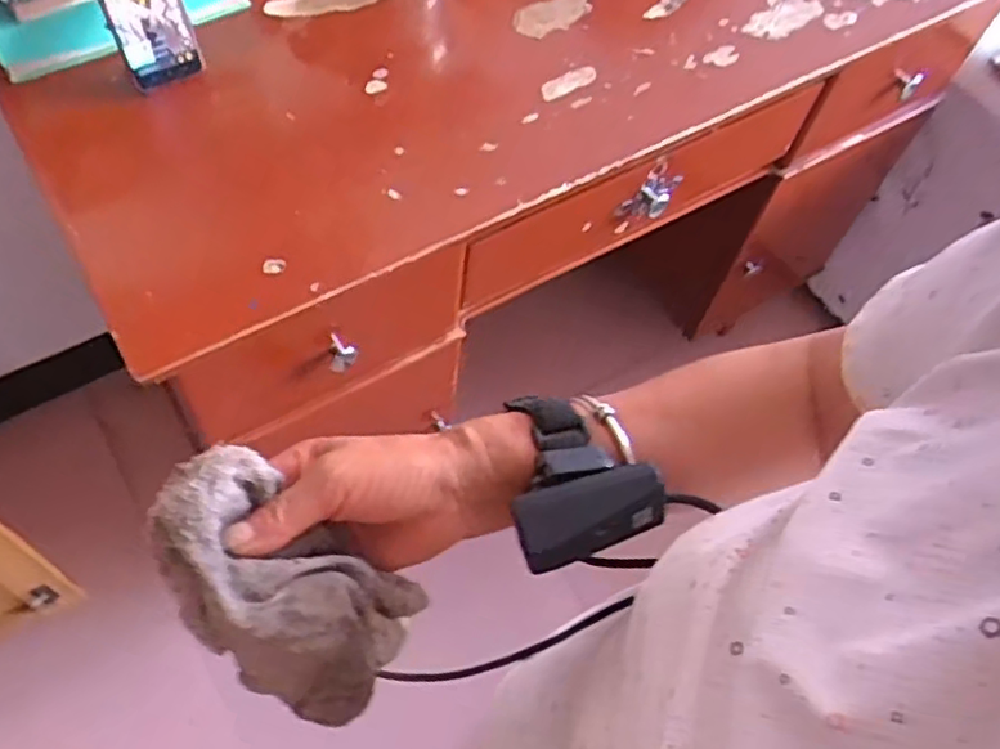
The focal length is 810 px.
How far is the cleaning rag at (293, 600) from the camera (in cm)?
38.5
